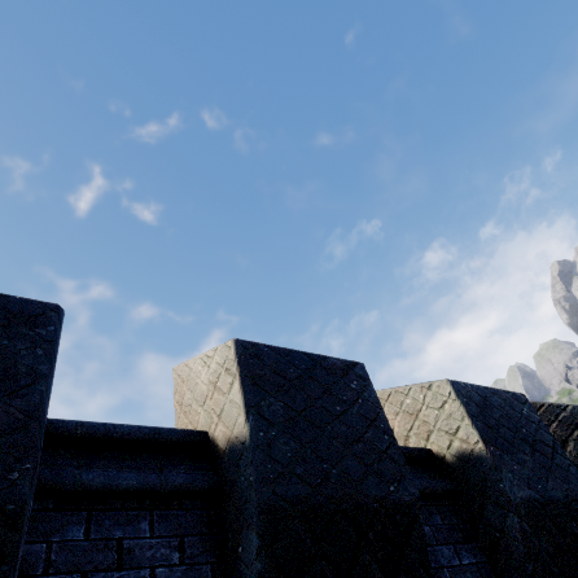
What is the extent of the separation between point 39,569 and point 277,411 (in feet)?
5.22

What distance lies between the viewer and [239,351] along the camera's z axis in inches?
120

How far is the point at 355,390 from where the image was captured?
349 centimetres

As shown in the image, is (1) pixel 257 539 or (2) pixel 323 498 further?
(2) pixel 323 498

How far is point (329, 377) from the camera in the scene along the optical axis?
3424mm

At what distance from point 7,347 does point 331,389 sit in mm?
2277

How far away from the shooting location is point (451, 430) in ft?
14.1

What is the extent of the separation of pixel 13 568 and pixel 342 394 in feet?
7.78

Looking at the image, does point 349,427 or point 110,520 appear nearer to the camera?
point 110,520

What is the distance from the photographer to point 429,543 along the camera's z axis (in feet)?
11.6

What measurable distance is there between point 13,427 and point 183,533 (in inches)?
48.8

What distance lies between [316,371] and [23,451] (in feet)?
7.03

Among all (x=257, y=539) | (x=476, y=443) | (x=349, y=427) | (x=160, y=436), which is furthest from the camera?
(x=476, y=443)

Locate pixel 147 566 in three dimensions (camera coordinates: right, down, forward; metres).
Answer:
(-0.81, 1.58, 2.26)

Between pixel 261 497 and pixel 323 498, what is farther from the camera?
pixel 323 498

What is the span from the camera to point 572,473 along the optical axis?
4468 mm

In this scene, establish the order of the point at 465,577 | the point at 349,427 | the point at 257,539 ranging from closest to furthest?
the point at 257,539 < the point at 349,427 < the point at 465,577

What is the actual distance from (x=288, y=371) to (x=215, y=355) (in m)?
0.60

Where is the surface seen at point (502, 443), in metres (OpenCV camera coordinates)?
(1.98, 1.48, 4.15)

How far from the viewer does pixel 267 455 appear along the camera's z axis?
102 inches

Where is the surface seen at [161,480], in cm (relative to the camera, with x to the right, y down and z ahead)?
(-81, 121, 253)

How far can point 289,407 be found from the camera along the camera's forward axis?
2.96 m

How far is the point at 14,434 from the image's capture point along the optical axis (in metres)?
1.85
